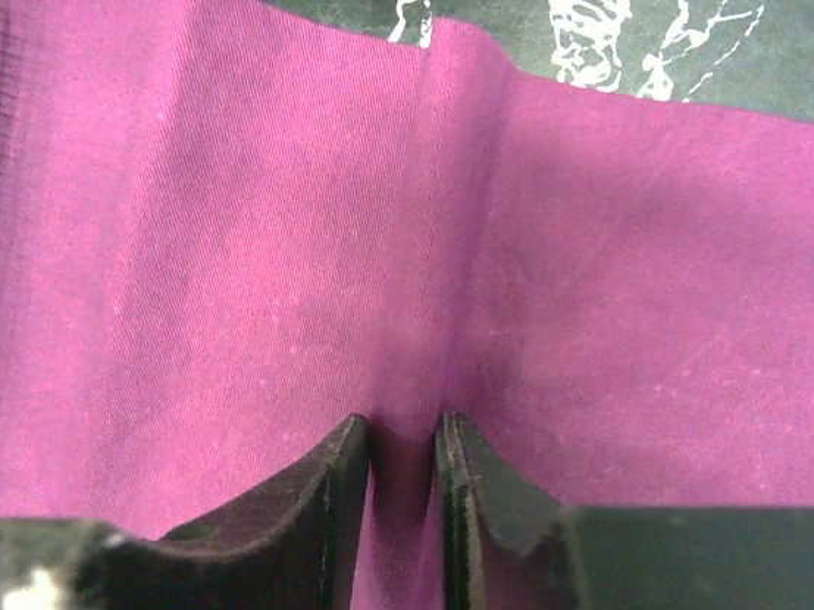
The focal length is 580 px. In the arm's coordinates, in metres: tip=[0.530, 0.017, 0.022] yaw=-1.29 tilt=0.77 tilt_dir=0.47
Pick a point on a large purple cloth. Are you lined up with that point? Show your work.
Large purple cloth: at (269, 224)
Spot straight below the gripper: (400, 423)
Error right in the image ≈ -0.034 m
Error up in the image ≈ 0.050 m
Image right, in the arm's axes = (cos(yaw), sin(yaw)) = (cos(-1.29), sin(-1.29)) = (0.277, -0.961)
Image up, in the arm's axes = (-sin(yaw), cos(yaw)) = (0.961, 0.277)
Move = error right × image right + error up × image up = -0.034 × (0.277, -0.961) + 0.050 × (0.961, 0.277) = (0.039, 0.047) m
New position = tip + move = (0.530, 0.017) + (0.039, 0.047) = (0.569, 0.064) m
Length of the move = √(0.039² + 0.047²) = 0.061 m
Lined up (within 0.02 m)? 0.061 ≥ 0.02, so no
